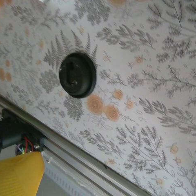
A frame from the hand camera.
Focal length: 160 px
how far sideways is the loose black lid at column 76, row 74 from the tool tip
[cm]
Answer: left: 8.0cm
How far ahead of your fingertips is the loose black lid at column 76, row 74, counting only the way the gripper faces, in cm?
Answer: 21.4cm
